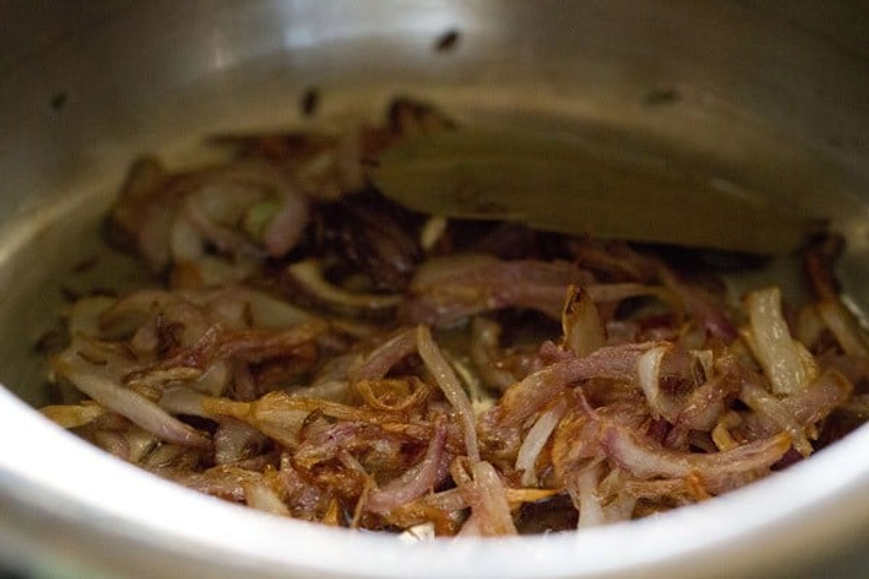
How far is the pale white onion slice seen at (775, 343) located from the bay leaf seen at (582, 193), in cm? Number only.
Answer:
5.6
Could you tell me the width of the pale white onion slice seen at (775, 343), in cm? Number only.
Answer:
0.7
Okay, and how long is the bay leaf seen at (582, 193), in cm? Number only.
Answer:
8.9
